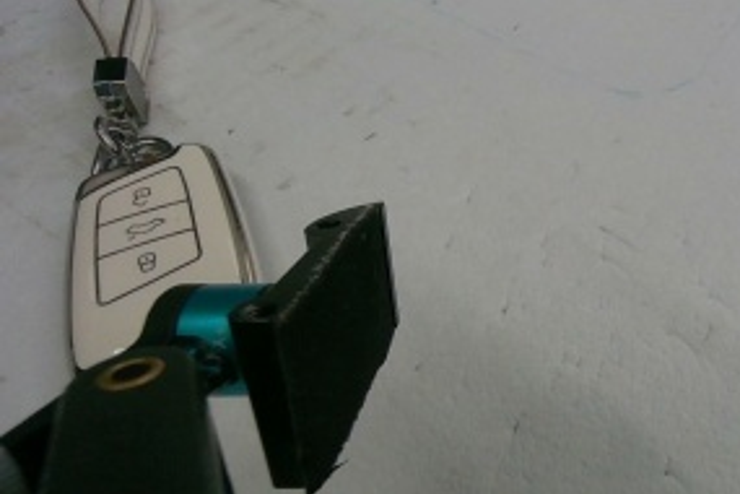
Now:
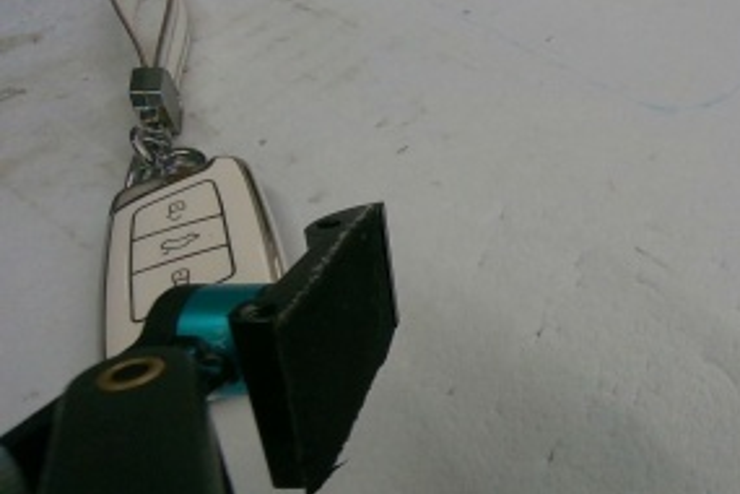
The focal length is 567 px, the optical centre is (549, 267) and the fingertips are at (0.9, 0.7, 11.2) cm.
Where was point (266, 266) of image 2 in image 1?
[232, 250]
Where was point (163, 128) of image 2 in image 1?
[128, 117]
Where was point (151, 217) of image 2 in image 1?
[117, 203]
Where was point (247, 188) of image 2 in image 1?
[214, 175]
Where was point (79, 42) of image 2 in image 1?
[42, 36]
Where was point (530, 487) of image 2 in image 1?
[496, 456]
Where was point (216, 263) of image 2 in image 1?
[182, 247]
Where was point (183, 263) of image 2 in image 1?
[148, 248]
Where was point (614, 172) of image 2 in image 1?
[579, 155]
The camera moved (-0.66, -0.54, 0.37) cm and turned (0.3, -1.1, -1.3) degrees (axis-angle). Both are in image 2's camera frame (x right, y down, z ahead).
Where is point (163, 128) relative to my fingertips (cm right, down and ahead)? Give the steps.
Same point in image 1: (128, 117)
Lens distortion: small
Corrected for the turn = (128, 117) rotated by (-0.3, 1.1, 1.3) degrees = (149, 113)
Shift in y = 113 - 128 = -15 px
Pixels from centre = 113 - 267 = -154 px
Depth = (focal length * move down - pixels from centre * move ahead) / shift = (567 * (-0.54) - (-154) * 0.37) / (-15) = (-306.18 - (-56.98)) / (-15) = -249.2 / (-15) = 16.6 cm
Right of the camera ≈ -11.5 cm
Down from the camera ≈ -4.1 cm
From the fingertips = (right, down, depth) - fingertips = (-11.5, -4.1, 16.6) - (0.9, 0.7, 11.2) = (-12.4, -4.8, 5.4) cm
Between the fingers? no
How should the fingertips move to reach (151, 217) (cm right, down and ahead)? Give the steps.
Same point in image 1: (117, 203)
Lens distortion: small
Corrected for the turn = (117, 203) rotated by (-0.3, 1.1, 1.3) degrees = (136, 197)
Shift in y = 197 - 217 = -20 px
Pixels from centre = 197 - 267 = -70 px
Depth = (focal length * move down - pixels from centre * move ahead) / shift = (567 * (-0.54) - (-70) * 0.37) / (-20) = (-306.18 - (-25.9)) / (-20) = -280.28 / (-20) = 14.0 cm
Right of the camera = (x - centre x) * depth / focal length = (151 - 549) * 14.0 / 567 = -9.8 cm
Down from the camera = (y - centre y) * depth / focal length = (217 - 267) * 14.0 / 567 = -1.2 cm
From the fingertips = (right, down, depth) - fingertips = (-9.8, -1.2, 14.0) - (0.9, 0.7, 11.2) = (-10.7, -1.9, 2.8) cm
Between the fingers? no
